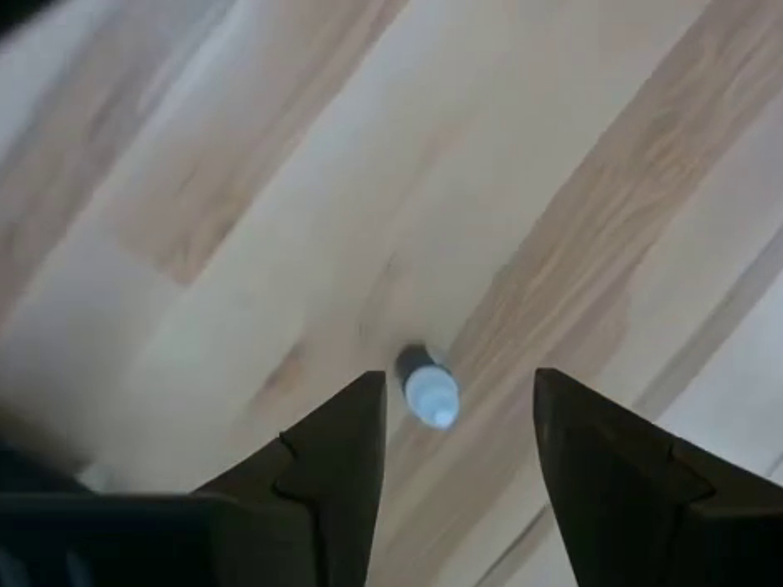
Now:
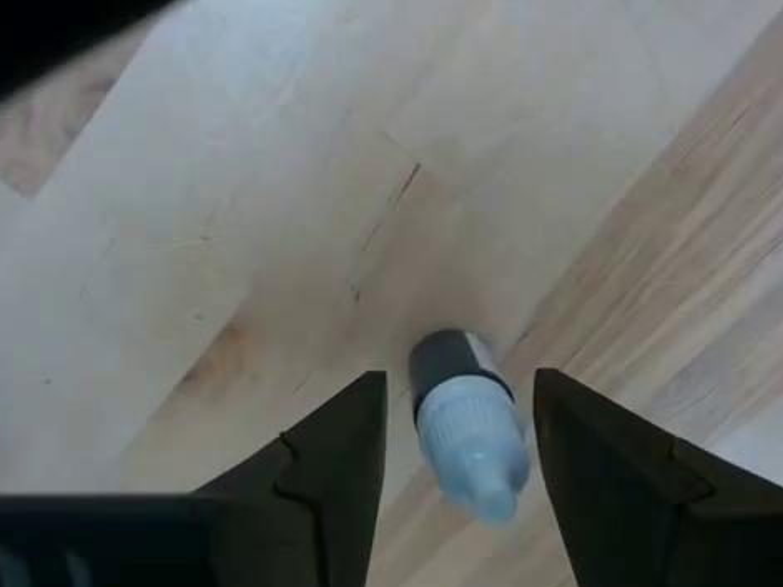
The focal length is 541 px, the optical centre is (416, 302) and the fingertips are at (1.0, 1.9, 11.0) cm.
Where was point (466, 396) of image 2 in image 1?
[428, 377]
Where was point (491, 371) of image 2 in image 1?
[439, 364]
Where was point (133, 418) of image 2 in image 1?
[236, 406]
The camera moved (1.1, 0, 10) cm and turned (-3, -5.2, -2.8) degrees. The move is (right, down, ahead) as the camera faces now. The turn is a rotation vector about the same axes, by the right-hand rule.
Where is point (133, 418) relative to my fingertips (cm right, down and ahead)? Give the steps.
Same point in image 1: (236, 406)
Lens distortion: small
Without the rotation = (236, 406) rotated by (3, 5.2, 2.8) degrees = (286, 367)
Shift in x = 286 - 133 = 153 px
Pixels from centre = 286 - 416 = -130 px
Depth = (focal length * move right - pixels from centre * move ahead) / shift = (541 * 1.1 - (-130) * 10) / 153 = (595.1 - (-1300)) / 153 = 1895.1 / 153 = 12.4 cm
Right of the camera = (x - centre x) * depth / focal length = (133 - 416) * 12.4 / 541 = -6.5 cm
Down from the camera = (y - centre y) * depth / focal length = (418 - 302) * 12.4 / 541 = 2.7 cm
Offset = (right, down, depth) - fingertips = (-6.5, 2.7, 12.4) - (1.0, 1.9, 11.0) = (-7.5, 0.8, 1.4) cm
Between the fingers? no
